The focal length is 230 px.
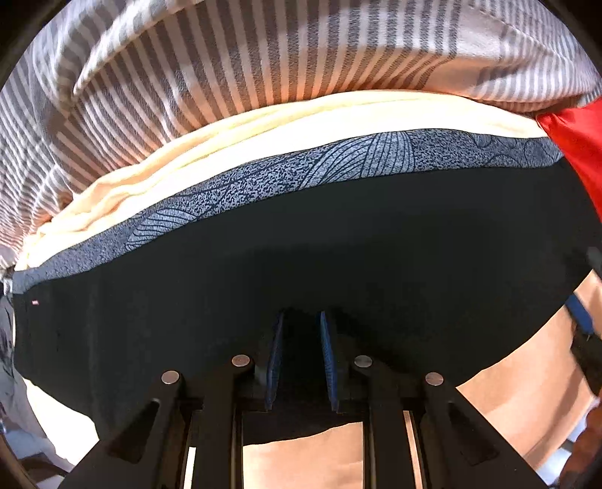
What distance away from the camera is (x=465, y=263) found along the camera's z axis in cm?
11.3

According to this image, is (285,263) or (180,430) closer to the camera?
(180,430)

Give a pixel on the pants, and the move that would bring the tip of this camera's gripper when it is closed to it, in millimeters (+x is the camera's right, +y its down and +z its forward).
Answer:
(301, 256), offset (1, -33, 1)

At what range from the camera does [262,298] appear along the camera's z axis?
0.421 ft

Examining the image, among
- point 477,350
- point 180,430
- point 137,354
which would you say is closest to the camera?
point 180,430

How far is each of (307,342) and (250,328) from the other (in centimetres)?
3.3

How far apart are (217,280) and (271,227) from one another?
0.152 feet

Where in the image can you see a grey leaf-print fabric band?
(339, 158)

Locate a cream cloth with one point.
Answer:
(263, 124)

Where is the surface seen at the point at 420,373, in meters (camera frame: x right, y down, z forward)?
(0.064, 0.064, 0.099)

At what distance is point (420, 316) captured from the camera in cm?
10.9

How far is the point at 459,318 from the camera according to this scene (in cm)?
10.4

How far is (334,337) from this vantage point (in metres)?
0.093

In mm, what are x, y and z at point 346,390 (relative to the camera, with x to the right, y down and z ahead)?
(16, 46, 67)

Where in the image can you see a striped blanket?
(226, 56)

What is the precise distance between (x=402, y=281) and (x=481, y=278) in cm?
5.4

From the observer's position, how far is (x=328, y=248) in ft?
0.427

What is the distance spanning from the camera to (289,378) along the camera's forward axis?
11.1cm

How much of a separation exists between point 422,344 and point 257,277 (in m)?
0.100

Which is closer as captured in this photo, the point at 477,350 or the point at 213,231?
the point at 477,350

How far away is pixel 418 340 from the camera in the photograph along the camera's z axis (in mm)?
105
